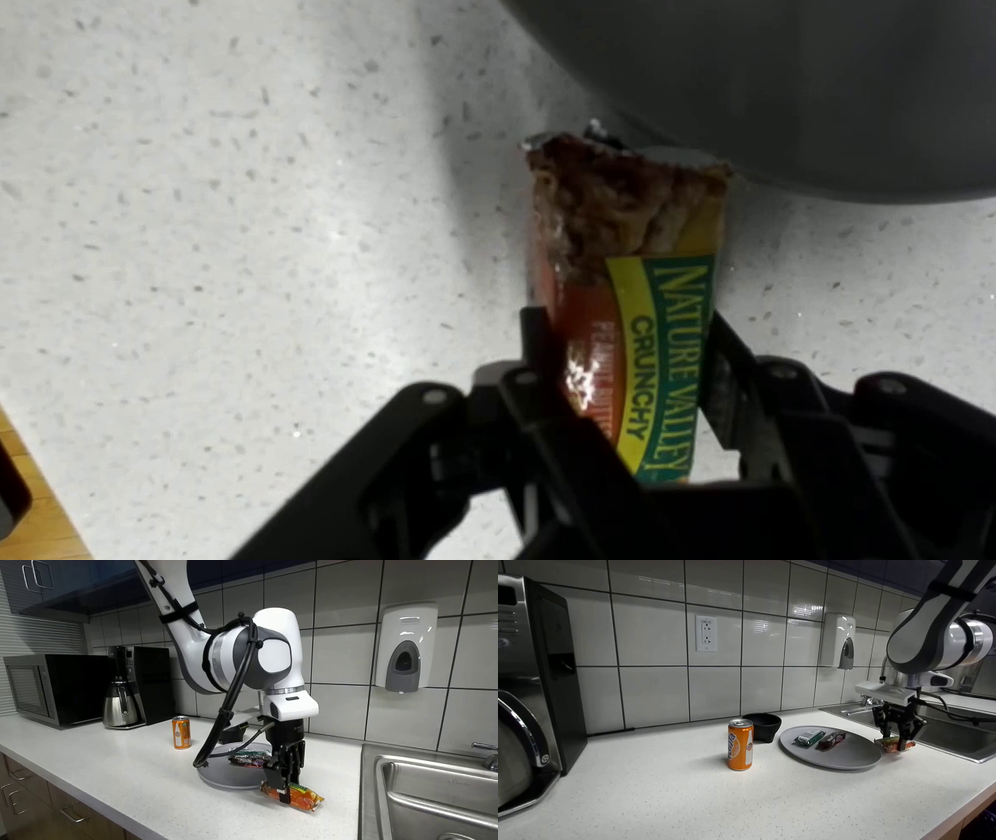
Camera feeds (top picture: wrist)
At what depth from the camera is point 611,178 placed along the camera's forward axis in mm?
133

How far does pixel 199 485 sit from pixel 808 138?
0.681 feet

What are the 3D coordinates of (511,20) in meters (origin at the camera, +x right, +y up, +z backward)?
(0.003, 0.061, -0.146)

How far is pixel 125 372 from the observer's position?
18.4cm

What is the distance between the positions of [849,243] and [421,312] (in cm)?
12.3

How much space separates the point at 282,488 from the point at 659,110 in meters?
0.166

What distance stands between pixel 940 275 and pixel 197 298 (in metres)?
0.213

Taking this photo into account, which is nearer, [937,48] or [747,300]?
[937,48]

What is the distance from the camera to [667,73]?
14.1cm

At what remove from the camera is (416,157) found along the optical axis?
159mm

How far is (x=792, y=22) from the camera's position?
142mm

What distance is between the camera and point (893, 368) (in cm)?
19.3

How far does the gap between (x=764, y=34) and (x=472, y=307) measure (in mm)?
101

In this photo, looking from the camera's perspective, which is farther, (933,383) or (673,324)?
(933,383)

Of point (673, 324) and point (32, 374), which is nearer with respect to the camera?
point (673, 324)

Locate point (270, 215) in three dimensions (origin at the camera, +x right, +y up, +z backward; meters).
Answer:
(-0.060, 0.017, -0.165)

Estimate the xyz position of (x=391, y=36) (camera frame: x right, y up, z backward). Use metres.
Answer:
(-0.025, 0.057, -0.146)

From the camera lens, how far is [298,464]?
0.202 metres

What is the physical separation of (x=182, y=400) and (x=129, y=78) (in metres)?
0.094

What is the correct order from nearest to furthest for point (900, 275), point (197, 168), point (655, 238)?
point (655, 238), point (197, 168), point (900, 275)

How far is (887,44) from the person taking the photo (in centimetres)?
14.5

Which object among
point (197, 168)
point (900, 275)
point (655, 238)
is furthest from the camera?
point (900, 275)

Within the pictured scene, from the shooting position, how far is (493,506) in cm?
21.3
